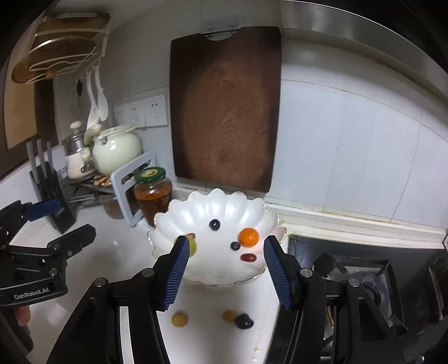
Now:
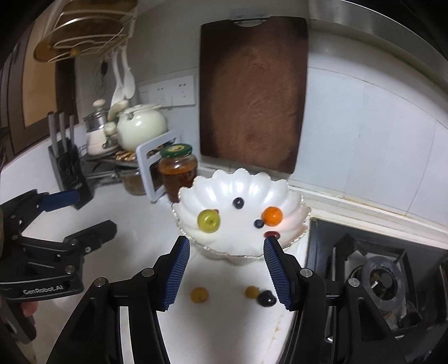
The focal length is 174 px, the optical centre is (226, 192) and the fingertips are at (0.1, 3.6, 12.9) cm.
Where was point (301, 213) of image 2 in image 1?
[277, 233]
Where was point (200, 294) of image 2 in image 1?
[180, 319]
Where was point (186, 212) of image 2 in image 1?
[163, 237]
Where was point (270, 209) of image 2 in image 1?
[246, 230]
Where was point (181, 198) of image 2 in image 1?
[157, 224]
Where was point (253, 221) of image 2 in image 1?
[229, 243]
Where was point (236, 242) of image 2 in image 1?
[212, 267]
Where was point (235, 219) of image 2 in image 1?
[211, 242]
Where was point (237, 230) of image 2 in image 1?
[213, 254]
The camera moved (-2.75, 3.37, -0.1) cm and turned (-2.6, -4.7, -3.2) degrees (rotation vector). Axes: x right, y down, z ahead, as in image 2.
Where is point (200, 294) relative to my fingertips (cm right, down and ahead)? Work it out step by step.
In image 1: (180, 319)
Lens distortion: too large to triangulate
Estimated depth ~ 22.9 cm
Right of the camera ~ -3.9 cm
Down from the camera ~ 15.5 cm
Offset = (right, down, depth) - fingertips = (-3.9, 15.5, 22.9) - (0.1, 3.6, 12.9) = (-4.0, 11.9, 10.0) cm
Would closing now pinch that exact spot? no
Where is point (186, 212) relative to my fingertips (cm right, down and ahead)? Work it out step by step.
In image 1: (163, 237)
Lens distortion: too large to triangulate
Estimated depth ~ 37.0 cm
Right of the camera = (x - centre x) * depth / focal length = (186 - 226) * 37.0 / 174 = -8.5 cm
Down from the camera = (y - centre y) * depth / focal length = (212 - 192) * 37.0 / 174 = 4.3 cm
Offset = (right, down, depth) - fingertips = (-8.5, 4.3, 37.0) - (0.1, 3.6, 12.9) = (-8.6, 0.7, 24.1) cm
Would closing now pinch that exact spot? no
